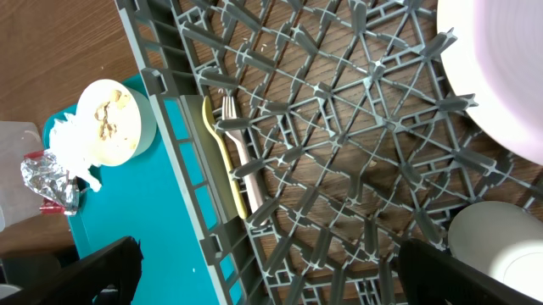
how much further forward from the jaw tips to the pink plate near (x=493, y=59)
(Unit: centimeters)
18.8

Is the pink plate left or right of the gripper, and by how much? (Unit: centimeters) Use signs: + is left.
-20.1

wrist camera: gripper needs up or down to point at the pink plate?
up

